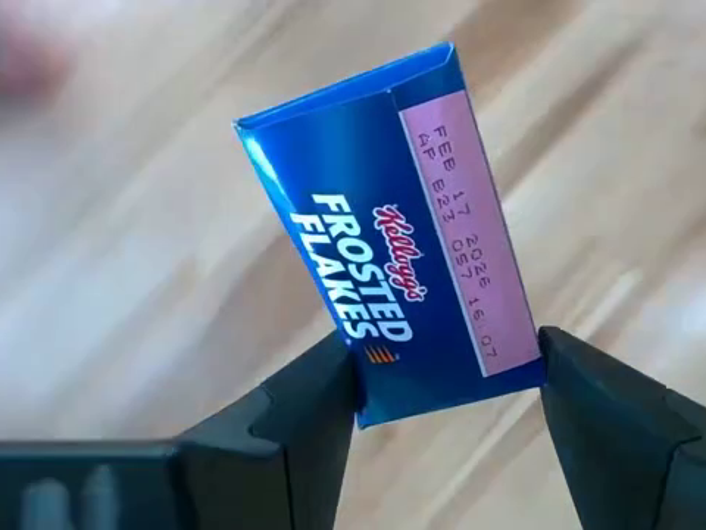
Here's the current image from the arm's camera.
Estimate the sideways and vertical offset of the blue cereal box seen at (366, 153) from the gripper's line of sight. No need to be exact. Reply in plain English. Go 1 inch to the left and 2 inches up.
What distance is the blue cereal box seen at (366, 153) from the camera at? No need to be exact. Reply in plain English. Somewhere near 3 inches.
